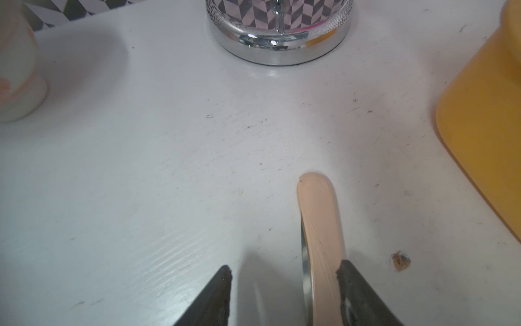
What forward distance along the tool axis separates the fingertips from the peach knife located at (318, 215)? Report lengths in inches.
1.1in in the pointing direction.
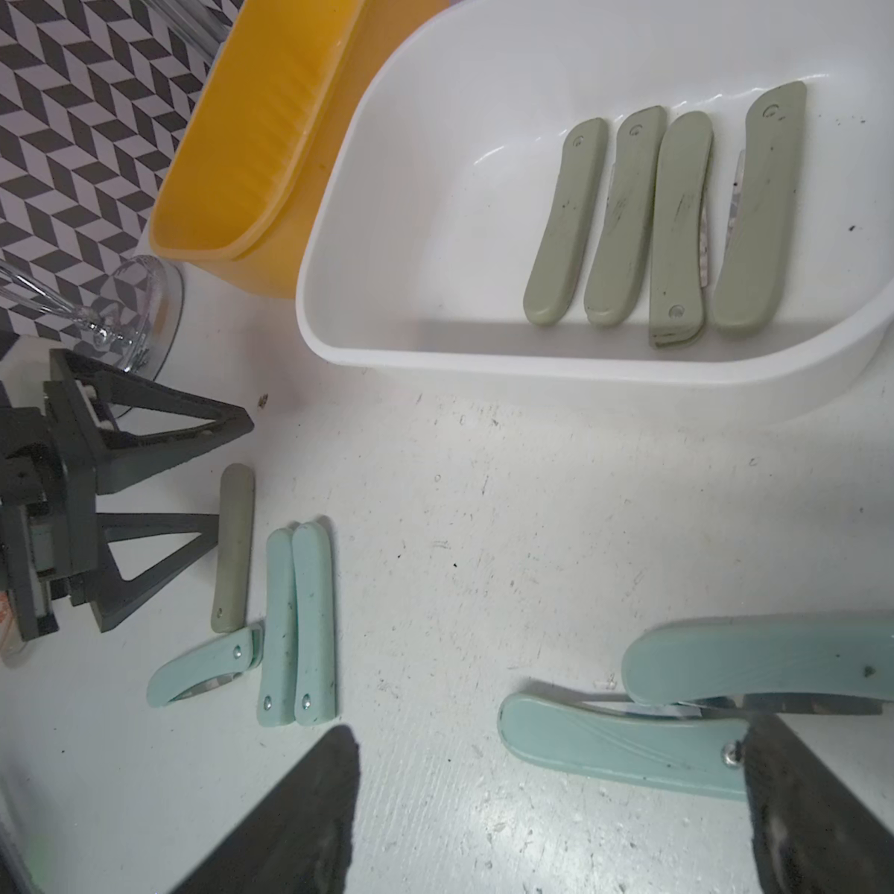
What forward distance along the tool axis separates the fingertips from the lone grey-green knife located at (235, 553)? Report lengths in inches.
7.2in in the pointing direction.
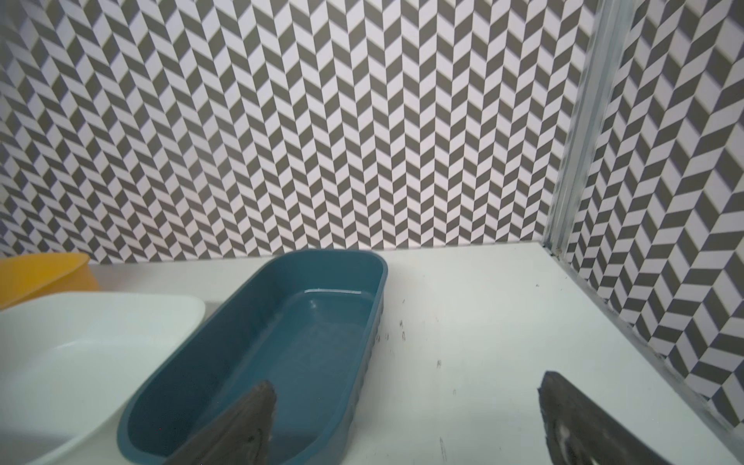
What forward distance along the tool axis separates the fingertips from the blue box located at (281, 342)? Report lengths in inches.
6.0in in the pointing direction.
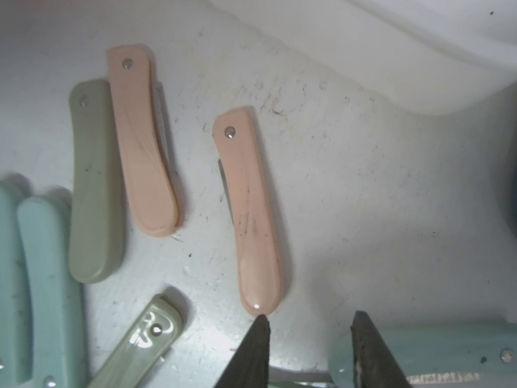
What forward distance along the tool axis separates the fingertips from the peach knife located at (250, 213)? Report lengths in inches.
1.8in in the pointing direction.
